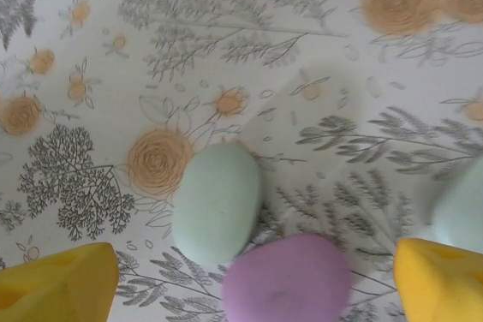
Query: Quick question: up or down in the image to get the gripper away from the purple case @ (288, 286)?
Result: up
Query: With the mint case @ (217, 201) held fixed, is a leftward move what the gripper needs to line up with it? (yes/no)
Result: yes
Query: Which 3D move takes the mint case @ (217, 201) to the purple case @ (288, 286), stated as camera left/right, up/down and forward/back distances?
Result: 0.033 m to the right; 0.034 m down; 0.016 m back
